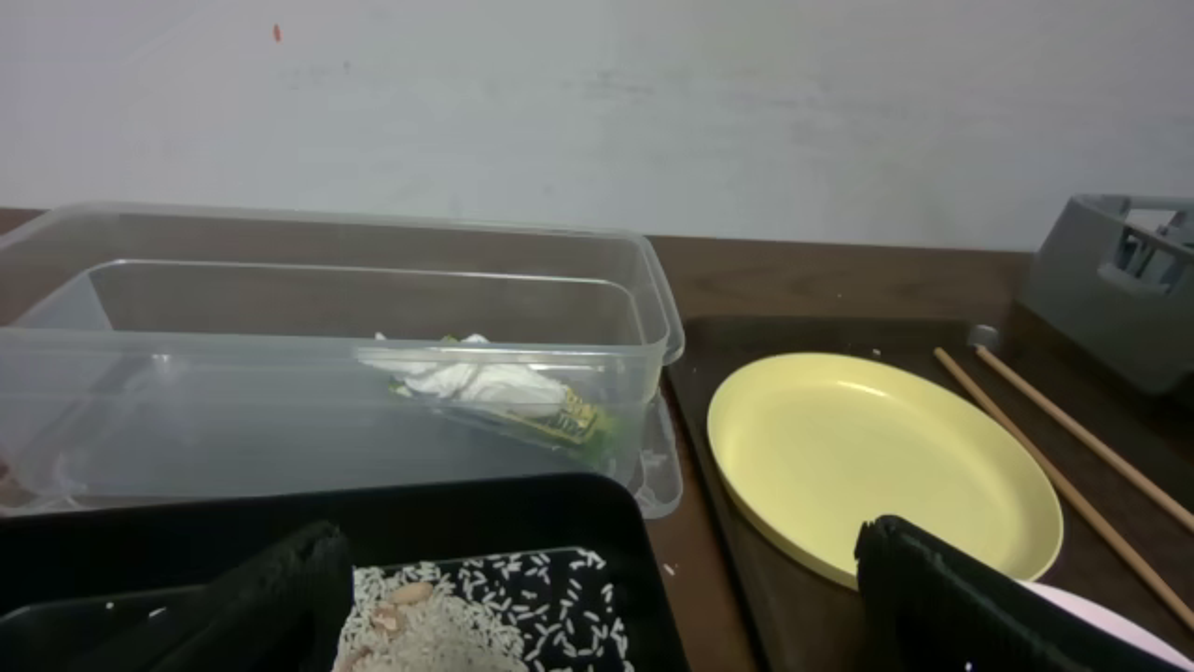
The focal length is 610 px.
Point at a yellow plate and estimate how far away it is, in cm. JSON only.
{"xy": [847, 441], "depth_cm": 36.3}
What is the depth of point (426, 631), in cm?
24.1
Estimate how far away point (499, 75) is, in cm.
52.0
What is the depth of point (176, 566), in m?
0.24
